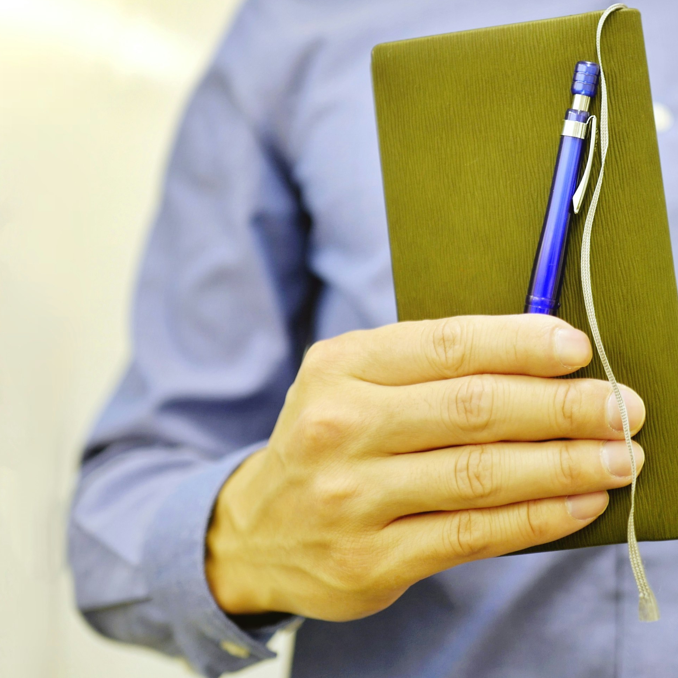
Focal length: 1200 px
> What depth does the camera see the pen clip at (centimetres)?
39.0
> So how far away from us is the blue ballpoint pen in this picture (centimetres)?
39.0
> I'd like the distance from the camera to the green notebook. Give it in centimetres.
40.5
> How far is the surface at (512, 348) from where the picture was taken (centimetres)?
38.3
